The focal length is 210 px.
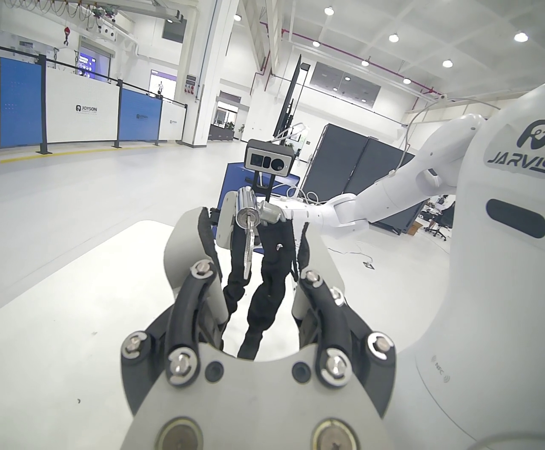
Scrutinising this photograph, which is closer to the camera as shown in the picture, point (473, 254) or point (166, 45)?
point (473, 254)

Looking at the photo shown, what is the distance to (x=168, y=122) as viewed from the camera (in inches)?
183.07

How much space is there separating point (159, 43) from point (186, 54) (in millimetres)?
1484

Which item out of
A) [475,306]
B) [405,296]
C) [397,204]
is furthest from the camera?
[405,296]

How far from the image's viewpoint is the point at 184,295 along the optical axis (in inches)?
3.10

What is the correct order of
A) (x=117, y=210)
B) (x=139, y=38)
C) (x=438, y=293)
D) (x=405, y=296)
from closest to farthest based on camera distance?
1. (x=117, y=210)
2. (x=405, y=296)
3. (x=438, y=293)
4. (x=139, y=38)

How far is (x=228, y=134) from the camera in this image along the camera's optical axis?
6.680 metres

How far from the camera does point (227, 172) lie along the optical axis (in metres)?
1.196

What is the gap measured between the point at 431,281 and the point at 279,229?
11.142ft

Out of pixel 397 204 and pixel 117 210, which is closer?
pixel 397 204

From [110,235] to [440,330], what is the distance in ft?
6.275

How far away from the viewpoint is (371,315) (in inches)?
65.65

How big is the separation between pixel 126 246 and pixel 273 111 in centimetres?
723.7

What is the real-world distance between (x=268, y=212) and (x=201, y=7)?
5871mm

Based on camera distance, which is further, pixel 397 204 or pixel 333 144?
pixel 333 144

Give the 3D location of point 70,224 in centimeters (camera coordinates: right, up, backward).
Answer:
(-147.5, 3.1, -149.9)

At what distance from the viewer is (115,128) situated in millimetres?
3465

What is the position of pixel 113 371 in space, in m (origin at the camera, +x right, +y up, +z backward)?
(-0.242, -0.236, -0.316)

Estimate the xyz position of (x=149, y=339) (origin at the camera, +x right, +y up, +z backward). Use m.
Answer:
(-0.038, -0.038, -0.068)

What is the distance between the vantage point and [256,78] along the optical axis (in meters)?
6.324

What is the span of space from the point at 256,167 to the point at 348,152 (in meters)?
3.855

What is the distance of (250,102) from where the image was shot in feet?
21.620

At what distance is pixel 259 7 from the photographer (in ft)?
16.490
